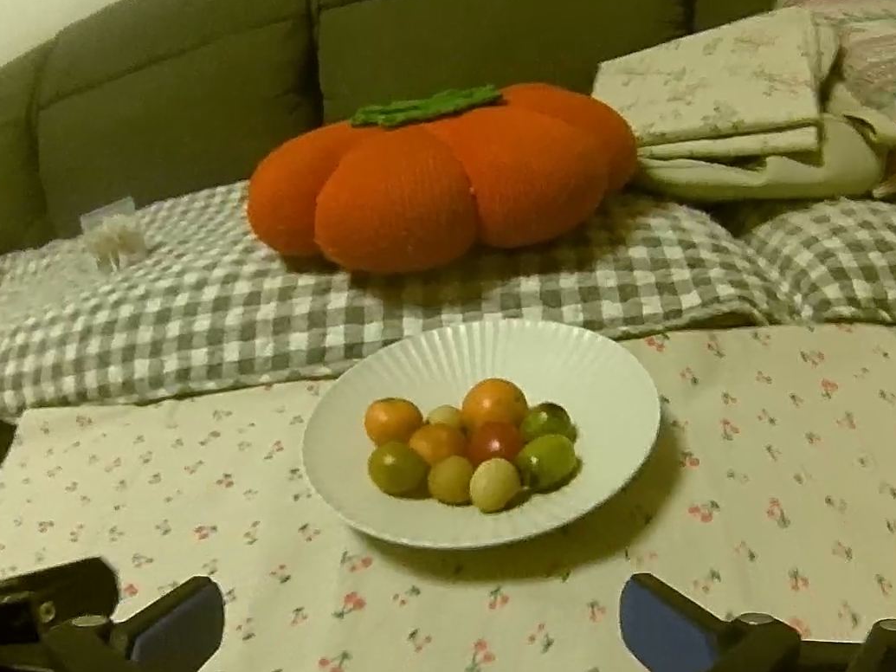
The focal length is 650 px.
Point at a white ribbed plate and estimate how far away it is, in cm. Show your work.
Position in the image: (604, 383)
Edge pixels: (302, 461), (660, 408)
Apparent size = sqrt((660 - 302)^2 + (461 - 408)^2) = 362 px
Physical size: about 20.5 cm
Depth = focal length * physical size / apparent size = 650 * 20.5 / 362 = 36.8 cm
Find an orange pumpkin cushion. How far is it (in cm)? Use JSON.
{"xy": [448, 174], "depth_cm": 45.5}
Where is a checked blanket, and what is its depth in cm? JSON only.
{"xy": [180, 322], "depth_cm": 53.7}
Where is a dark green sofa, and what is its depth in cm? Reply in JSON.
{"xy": [215, 61], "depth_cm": 89.5}
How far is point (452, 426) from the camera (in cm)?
39.2
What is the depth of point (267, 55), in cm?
88.3
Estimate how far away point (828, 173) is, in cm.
49.2
